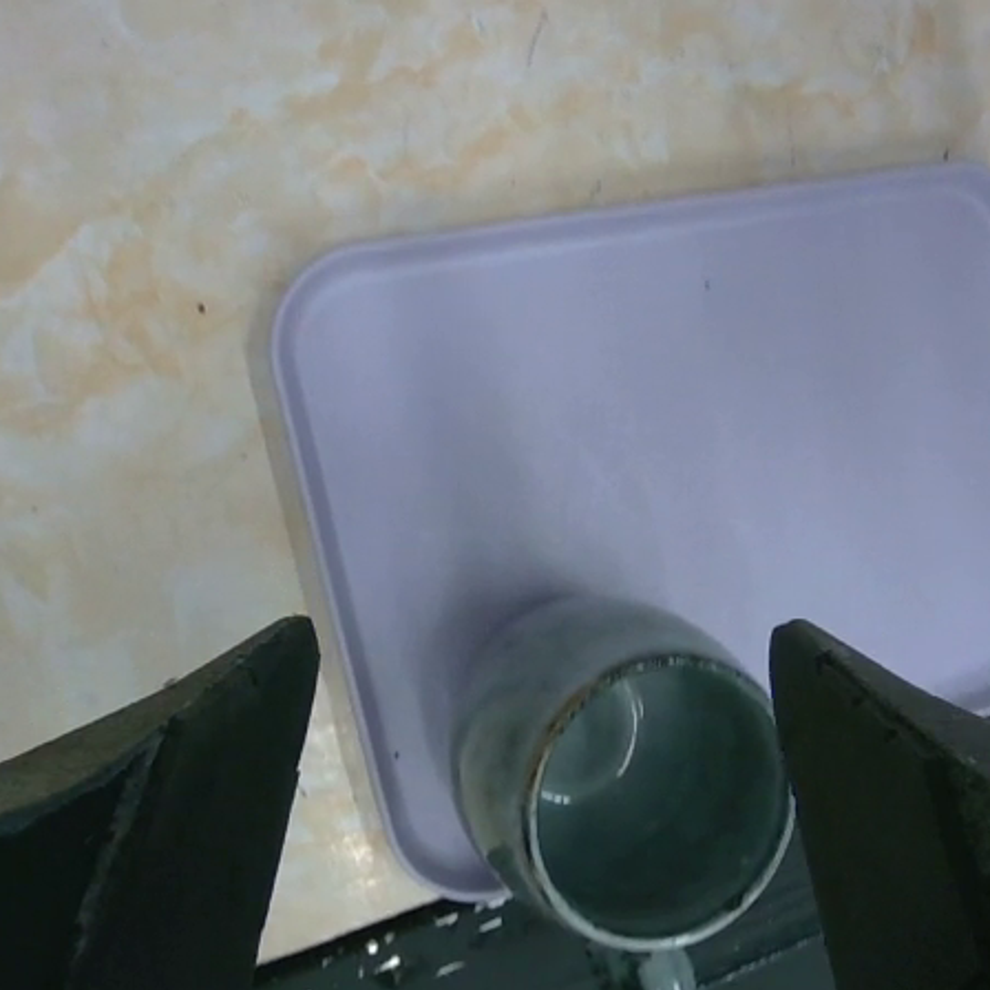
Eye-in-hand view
> In gripper-forward terms, how far away is the grey-green handled mug at 624,796 from the tips? Answer in mm.
38 mm.
> In gripper-forward terms, how far away is the lavender rectangular tray at 752,409 from the tips? Answer in mm.
165 mm.
> Could you tell me how far to the left or right the grey-green handled mug at 624,796 is from the fingers? Answer in mm.
27 mm to the right.
> Left of the end effector or right of it, where's the lavender rectangular tray at 752,409?
Right.
